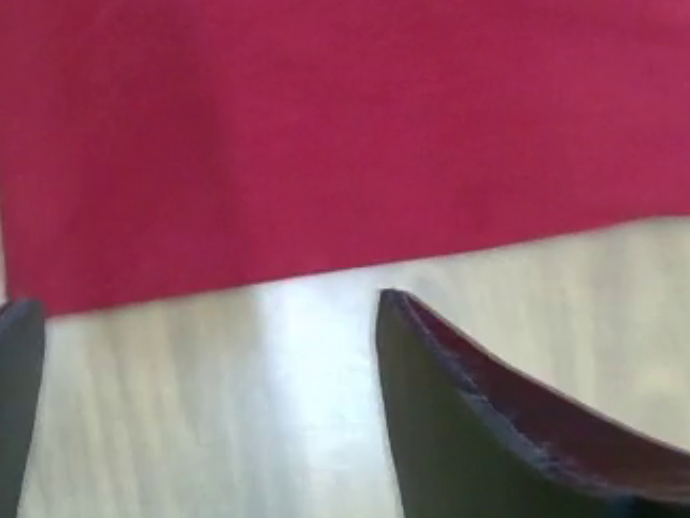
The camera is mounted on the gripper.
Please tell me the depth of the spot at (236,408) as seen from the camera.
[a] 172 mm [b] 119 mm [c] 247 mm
[c]

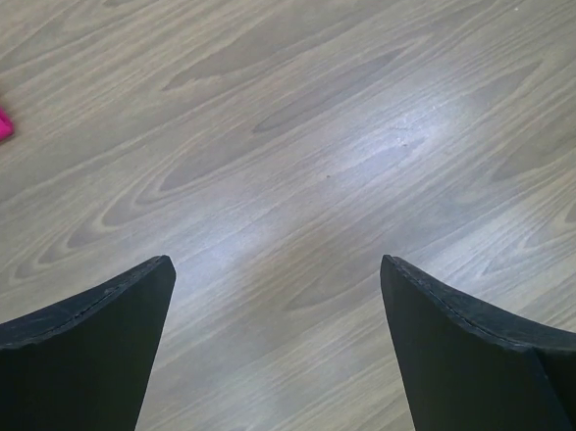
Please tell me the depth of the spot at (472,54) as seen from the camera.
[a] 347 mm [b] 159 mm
[a]

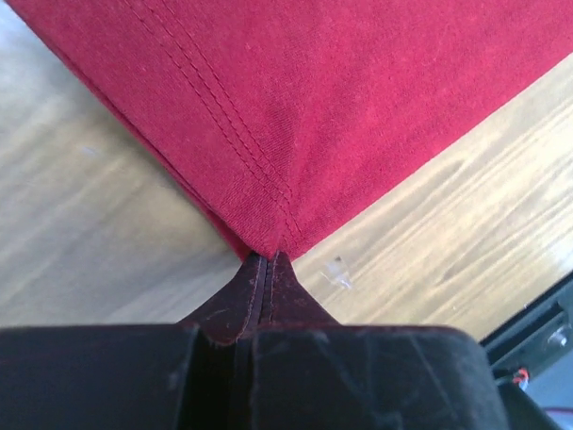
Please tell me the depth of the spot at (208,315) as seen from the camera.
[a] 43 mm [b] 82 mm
[b]

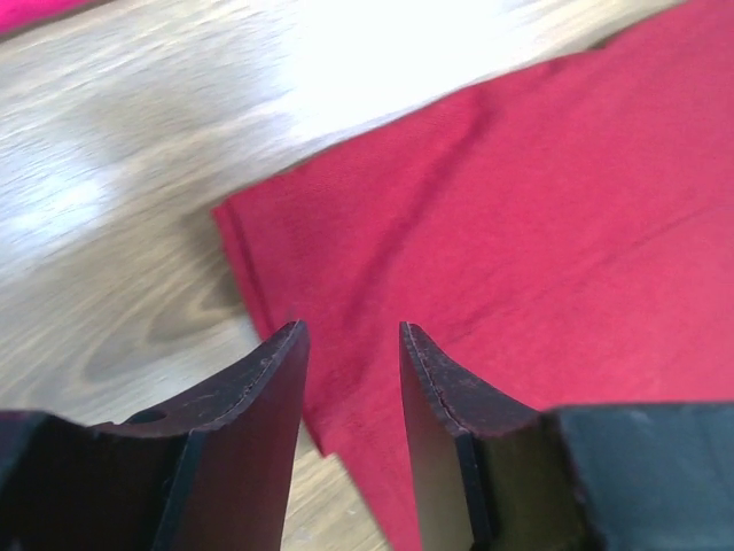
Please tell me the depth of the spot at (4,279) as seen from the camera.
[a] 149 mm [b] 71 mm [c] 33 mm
[a]

